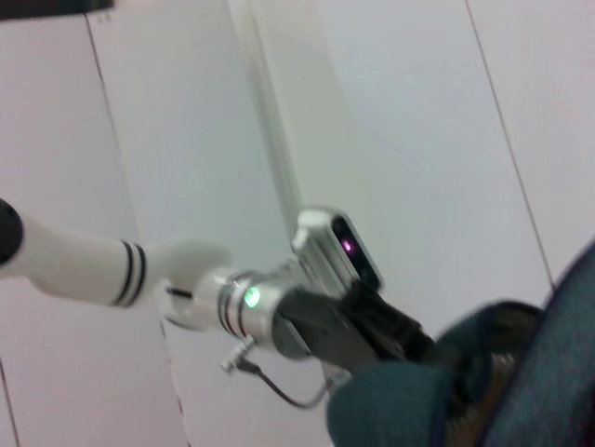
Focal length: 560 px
Which is the far one, the point at column 539, row 267 or the point at column 49, row 390? the point at column 49, row 390
How far is the point at column 202, row 137 away from the point at column 49, row 390? [m] 0.70 m
So how far away from us is the point at column 202, row 137 in this picture? [m] 1.42 m
What's the range from the camera to the point at column 154, row 392? [m] 1.38 m
Estimate the distance that separates the point at column 182, row 403 and the point at column 183, row 211. [m] 0.47 m
I'd like the distance from the camera to the point at column 182, row 403. [m] 1.39 m
